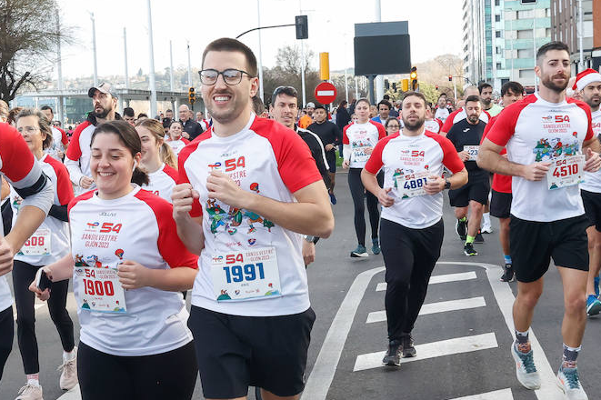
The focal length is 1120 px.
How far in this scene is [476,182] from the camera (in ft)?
50.2

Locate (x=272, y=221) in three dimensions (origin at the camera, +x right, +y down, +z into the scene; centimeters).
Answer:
(-11, 8, 434)

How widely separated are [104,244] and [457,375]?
4201mm

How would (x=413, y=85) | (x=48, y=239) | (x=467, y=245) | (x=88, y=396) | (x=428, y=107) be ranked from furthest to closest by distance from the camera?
(x=413, y=85)
(x=467, y=245)
(x=428, y=107)
(x=48, y=239)
(x=88, y=396)

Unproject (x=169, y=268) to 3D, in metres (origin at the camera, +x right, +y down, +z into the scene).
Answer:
(-0.52, 0.27, 4.46)

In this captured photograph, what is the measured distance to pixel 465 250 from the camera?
48.9 ft

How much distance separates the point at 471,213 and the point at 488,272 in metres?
1.89

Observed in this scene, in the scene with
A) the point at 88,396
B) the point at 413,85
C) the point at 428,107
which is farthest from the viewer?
the point at 413,85

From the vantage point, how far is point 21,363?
8957 millimetres

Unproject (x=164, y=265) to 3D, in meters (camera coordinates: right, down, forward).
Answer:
(-0.55, 0.26, 4.47)

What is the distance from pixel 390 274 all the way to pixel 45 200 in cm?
433

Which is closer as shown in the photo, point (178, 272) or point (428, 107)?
point (178, 272)

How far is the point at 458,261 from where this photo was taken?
14403mm

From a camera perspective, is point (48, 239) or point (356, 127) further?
point (356, 127)

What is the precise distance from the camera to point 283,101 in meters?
10.3

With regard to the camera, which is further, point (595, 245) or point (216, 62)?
point (595, 245)

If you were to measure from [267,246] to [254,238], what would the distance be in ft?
0.20

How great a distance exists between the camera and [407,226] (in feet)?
28.2

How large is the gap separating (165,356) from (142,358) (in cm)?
9

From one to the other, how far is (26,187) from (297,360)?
1286 millimetres

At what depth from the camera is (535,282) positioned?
7.56 metres

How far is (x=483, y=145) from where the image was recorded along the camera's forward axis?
310 inches

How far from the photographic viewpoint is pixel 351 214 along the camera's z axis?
2108cm
